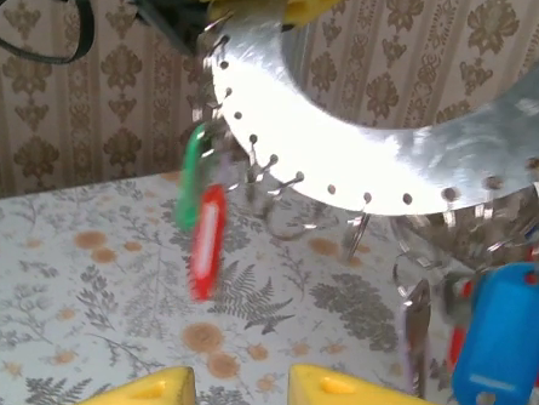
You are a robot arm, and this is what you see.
Which should a helper touch first if told to work through the objects from right to left in this photo, the red-tagged key at 206,238 or the blue-tagged key at 506,341?
the blue-tagged key
If you stood in front of the camera, facing it, which way, left or right, would you turn your head to look straight at the blue-tagged key at 506,341?
left
